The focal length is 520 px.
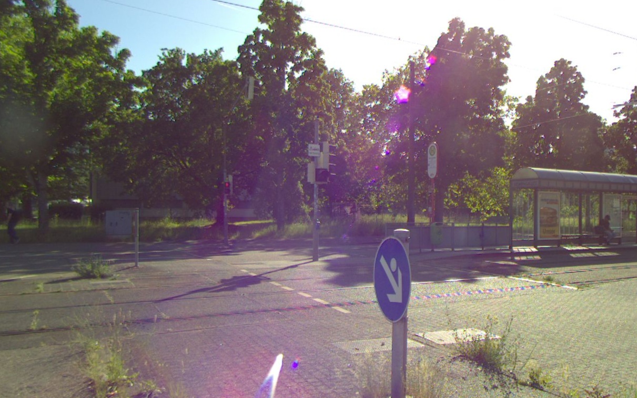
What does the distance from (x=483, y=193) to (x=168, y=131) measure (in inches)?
930

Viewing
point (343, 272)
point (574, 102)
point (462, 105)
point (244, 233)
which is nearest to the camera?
point (343, 272)

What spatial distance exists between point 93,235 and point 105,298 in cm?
1747

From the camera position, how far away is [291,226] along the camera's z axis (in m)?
29.9

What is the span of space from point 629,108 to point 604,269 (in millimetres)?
43586

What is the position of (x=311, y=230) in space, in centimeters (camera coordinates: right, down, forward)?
(-38, 168, 2935)

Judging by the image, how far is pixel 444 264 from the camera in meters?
13.2

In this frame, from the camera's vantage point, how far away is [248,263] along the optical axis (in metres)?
13.5

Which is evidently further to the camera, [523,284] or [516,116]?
[516,116]

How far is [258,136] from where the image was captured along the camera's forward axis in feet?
97.5

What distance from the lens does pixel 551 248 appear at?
17575 mm

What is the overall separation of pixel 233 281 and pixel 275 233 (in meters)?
18.4

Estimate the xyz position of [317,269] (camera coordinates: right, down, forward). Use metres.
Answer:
(-0.01, 1.56, 11.86)

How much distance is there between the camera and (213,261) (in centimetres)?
1382

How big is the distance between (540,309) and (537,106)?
35.4 meters

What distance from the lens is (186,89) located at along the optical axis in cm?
3196

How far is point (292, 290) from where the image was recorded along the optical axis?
894 cm

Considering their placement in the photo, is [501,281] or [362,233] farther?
[362,233]

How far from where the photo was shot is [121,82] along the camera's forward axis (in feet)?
77.0

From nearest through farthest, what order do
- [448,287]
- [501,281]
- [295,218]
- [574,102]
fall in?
[448,287]
[501,281]
[295,218]
[574,102]

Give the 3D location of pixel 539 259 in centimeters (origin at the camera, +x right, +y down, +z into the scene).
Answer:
(621, 165, 1408)

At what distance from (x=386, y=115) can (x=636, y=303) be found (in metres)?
35.2

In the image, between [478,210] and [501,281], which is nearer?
[501,281]
